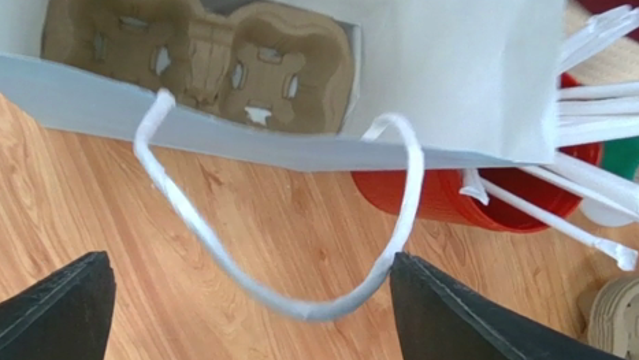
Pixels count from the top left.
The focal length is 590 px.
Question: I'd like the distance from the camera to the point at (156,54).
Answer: About 432mm from the camera.

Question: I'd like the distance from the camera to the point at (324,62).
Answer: About 444mm from the camera.

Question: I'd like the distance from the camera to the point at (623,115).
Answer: About 365mm from the camera.

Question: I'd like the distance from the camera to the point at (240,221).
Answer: About 461mm from the camera.

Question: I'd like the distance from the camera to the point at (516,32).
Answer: About 263mm from the camera.

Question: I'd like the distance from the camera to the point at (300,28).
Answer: About 422mm from the camera.

